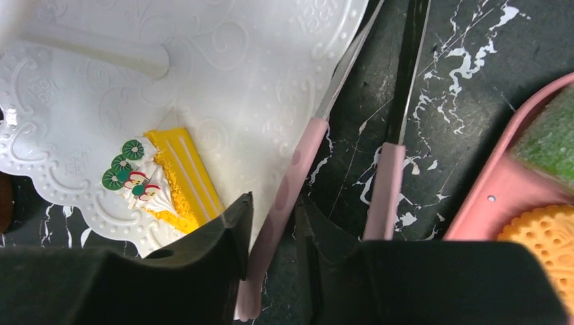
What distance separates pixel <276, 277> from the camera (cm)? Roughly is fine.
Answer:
19cm from the camera.
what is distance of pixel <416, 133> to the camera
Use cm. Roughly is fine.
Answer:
14cm from the camera.
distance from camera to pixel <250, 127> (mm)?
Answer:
Approximately 171mm.
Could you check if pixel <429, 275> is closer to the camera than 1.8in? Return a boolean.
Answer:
true
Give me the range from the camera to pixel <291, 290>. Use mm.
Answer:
It's roughly 184mm from the lens.
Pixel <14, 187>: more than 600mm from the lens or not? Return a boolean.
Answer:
false
